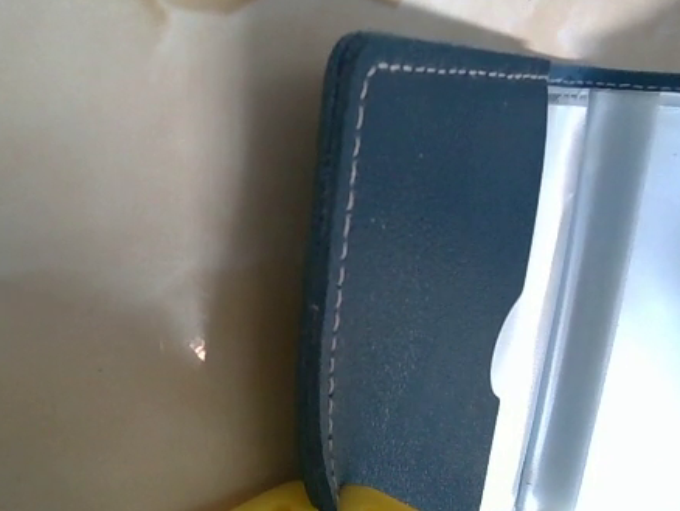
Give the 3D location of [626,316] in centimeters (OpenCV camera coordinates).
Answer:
(5.5, 1.2, 11.8)

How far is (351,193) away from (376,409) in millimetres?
32

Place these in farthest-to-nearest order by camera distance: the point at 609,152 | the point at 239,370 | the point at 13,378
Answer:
the point at 609,152, the point at 239,370, the point at 13,378

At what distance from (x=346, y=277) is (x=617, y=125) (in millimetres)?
62

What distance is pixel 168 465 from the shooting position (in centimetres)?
7.6

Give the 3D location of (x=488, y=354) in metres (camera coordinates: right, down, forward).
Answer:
(0.025, 0.017, 0.104)

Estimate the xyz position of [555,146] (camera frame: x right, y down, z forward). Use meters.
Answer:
(0.037, -0.019, 0.107)

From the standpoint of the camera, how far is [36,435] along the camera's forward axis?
0.206ft

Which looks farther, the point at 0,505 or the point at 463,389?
the point at 463,389

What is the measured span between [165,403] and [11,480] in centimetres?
1.8

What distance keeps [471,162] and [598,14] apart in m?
0.06

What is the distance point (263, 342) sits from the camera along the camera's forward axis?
8.2 centimetres

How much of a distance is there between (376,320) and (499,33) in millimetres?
53

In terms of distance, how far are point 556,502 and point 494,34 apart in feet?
0.30

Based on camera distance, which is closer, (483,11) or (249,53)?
(249,53)

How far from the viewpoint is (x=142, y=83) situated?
0.06 metres

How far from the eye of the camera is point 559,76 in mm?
105

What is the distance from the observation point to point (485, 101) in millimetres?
86

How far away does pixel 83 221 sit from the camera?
0.202 ft

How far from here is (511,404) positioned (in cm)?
11.5

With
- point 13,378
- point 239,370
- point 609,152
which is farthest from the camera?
point 609,152

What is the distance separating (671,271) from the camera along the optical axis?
118 millimetres

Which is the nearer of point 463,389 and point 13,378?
point 13,378
